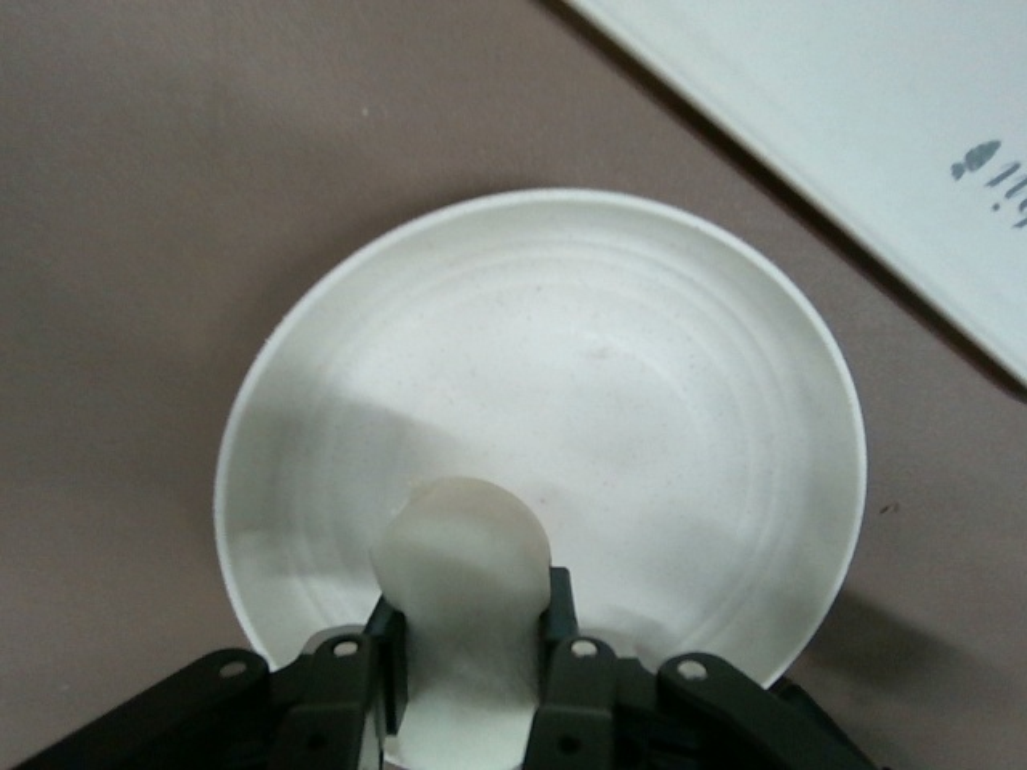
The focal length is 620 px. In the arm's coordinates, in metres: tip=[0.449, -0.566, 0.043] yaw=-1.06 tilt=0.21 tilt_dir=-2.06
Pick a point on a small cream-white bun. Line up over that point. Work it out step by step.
Small cream-white bun: at (461, 602)
Where the gripper would land: (479, 626)
Gap right in the picture: about -0.004 m
Gap up in the picture: about 0.024 m
Picture right, in the arm's axes = (cos(yaw), sin(yaw)) = (cos(-1.06), sin(-1.06)) = (0.489, -0.872)
Picture up, in the arm's axes = (-sin(yaw), cos(yaw)) = (0.872, 0.489)
Move = gap right * picture right + gap up * picture up = -0.004 * (0.489, -0.872) + 0.024 * (0.872, 0.489) = (0.019, 0.015) m
Goal = tip + move = (0.449, -0.566) + (0.019, 0.015) = (0.468, -0.551) m
Length of the move = sqrt(0.019^2 + 0.015^2) = 0.024 m
Lined up already (within 0.02 m)? 0.024 >= 0.02, so no
